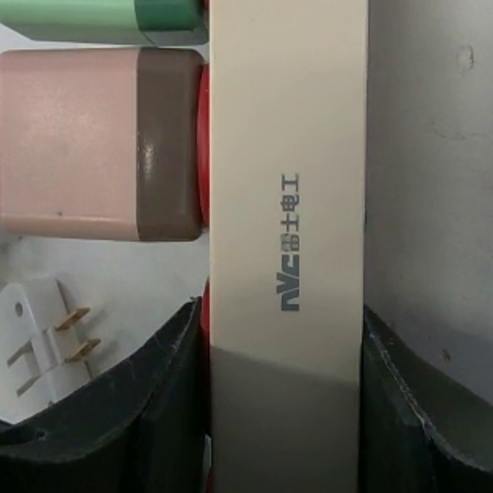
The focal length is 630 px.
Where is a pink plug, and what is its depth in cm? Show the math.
Position in the image: (74, 146)
Edge pixels: (100, 48), (100, 239)
Size in the image = 239 - 48 = 191 px
Actual size ~ 3.8 cm
Depth = focal length * actual size / size in the image = 630 * 3.8 / 191 = 12.5 cm
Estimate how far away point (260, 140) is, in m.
0.108
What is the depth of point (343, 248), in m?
0.111
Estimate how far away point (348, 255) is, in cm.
11.1
